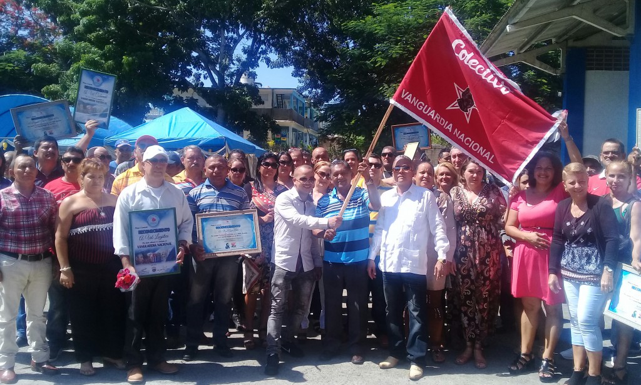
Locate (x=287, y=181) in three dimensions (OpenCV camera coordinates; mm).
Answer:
(-397, -129, 6363)

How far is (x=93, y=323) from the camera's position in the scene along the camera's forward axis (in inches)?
192

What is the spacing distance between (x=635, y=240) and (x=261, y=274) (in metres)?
3.53

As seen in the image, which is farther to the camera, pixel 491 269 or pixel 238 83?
pixel 238 83

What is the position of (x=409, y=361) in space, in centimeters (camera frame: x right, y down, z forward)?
(88, 166, 518)

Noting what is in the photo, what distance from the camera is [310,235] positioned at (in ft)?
17.2

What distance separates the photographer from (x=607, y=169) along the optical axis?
4.56m

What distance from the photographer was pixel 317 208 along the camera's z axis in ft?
17.4

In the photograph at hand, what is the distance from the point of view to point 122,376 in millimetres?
4832

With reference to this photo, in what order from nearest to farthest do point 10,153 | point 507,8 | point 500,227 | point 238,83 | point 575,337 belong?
point 575,337 → point 500,227 → point 10,153 → point 507,8 → point 238,83

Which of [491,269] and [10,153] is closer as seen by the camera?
[491,269]

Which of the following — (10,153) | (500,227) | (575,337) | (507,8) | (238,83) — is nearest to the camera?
(575,337)

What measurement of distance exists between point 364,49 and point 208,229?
45.9 feet

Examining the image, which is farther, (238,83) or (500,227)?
(238,83)

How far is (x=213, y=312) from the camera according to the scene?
19.7 feet

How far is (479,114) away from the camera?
15.9ft

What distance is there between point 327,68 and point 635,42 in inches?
604

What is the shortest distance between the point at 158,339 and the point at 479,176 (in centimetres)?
340

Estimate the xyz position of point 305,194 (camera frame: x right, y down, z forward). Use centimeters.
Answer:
(-15, 2, 523)

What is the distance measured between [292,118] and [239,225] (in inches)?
1439

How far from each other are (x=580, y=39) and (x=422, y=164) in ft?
27.1

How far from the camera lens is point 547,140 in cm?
493

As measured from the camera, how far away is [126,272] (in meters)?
4.45
